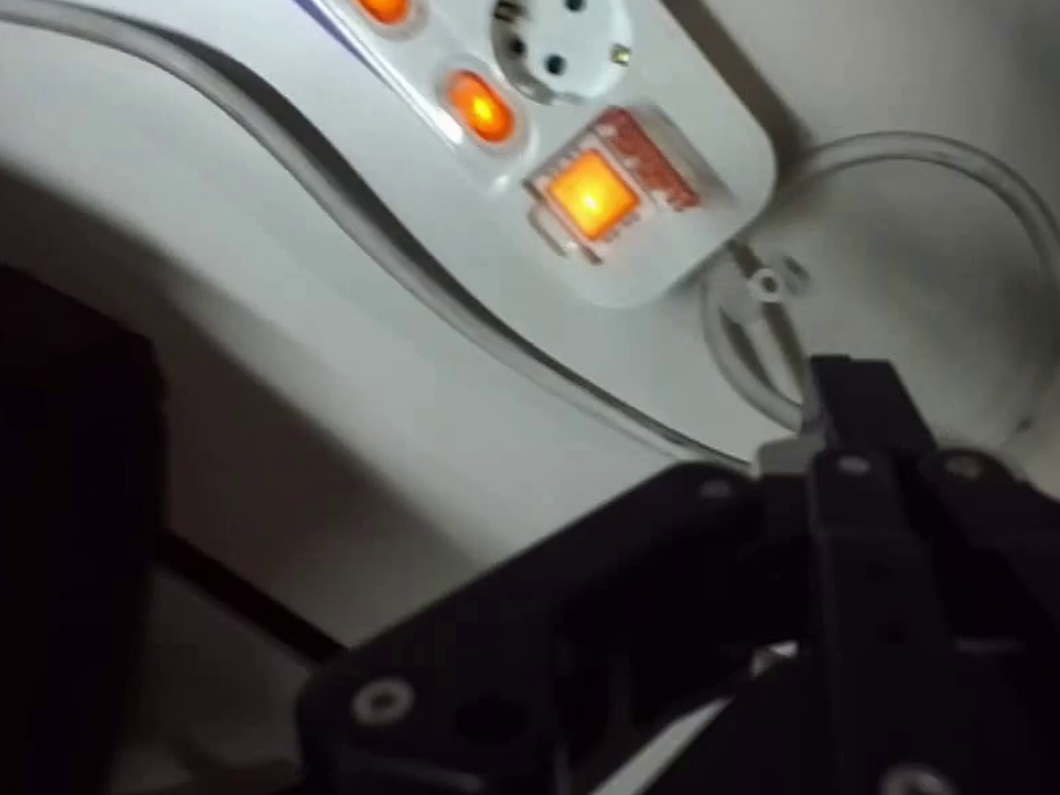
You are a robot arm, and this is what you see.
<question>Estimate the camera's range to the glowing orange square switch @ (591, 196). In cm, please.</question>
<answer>Roughly 29 cm.</answer>
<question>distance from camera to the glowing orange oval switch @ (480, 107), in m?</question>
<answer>0.28 m or so.</answer>
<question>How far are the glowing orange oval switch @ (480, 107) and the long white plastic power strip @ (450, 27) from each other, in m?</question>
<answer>Approximately 0.02 m.</answer>
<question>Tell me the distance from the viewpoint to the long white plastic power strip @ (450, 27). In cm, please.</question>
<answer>Estimated at 27 cm.</answer>
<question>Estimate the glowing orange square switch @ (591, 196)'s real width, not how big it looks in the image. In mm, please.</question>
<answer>Probably around 21 mm.</answer>
